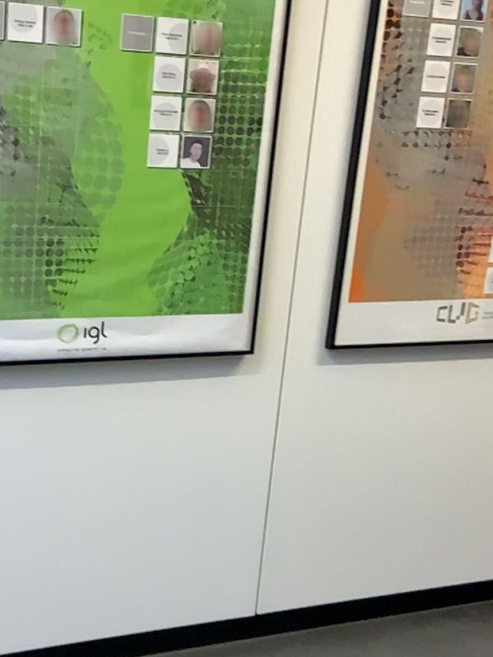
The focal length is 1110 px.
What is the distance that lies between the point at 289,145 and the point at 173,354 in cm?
58

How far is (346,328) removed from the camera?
294cm

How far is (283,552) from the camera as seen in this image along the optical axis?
3.07 metres

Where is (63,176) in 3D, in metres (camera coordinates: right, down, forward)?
(-0.41, -0.34, 2.45)

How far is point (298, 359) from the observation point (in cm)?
291

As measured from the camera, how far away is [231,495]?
115 inches

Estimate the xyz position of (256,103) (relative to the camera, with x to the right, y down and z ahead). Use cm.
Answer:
(2, -53, 263)

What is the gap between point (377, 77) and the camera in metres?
2.77

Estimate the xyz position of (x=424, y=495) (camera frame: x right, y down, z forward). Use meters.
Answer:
(0.51, 0.48, 3.25)

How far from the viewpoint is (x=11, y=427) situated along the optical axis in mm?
2589

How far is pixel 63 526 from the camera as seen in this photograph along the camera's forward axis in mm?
2729

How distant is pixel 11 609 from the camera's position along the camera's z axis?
8.94ft

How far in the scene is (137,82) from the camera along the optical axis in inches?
97.6
